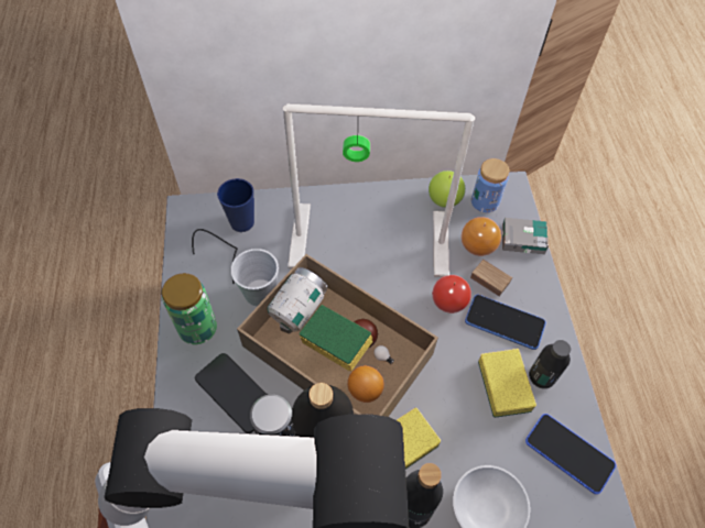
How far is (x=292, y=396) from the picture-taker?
117.1cm

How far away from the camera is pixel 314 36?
4.133 ft

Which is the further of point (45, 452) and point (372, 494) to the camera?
point (45, 452)

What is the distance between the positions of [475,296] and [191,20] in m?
0.753

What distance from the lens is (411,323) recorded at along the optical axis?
3.851 feet

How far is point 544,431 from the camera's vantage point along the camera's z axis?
1135 mm

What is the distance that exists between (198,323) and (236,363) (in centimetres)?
10.5

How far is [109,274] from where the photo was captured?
2.009 meters

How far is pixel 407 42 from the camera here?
1.293m

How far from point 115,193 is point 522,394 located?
158.0 centimetres

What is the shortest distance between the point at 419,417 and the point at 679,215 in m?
1.491

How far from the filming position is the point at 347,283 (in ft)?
3.991

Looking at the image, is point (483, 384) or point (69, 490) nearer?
point (483, 384)

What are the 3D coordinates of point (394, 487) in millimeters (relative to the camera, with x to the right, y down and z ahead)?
(39, 204, 589)

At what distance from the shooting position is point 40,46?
8.386ft

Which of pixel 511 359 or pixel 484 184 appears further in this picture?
pixel 484 184

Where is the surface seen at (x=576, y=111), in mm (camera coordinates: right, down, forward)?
(835, -568, 2411)
